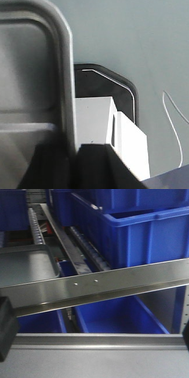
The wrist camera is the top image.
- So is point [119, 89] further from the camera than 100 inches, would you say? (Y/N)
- N
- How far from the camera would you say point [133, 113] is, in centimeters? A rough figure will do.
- 116 centimeters
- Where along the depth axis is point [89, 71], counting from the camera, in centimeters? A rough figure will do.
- 111 centimeters
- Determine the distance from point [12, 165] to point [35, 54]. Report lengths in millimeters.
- 51 millimeters
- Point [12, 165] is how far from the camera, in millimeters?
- 125 millimeters
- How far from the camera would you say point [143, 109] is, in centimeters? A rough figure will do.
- 111 centimeters
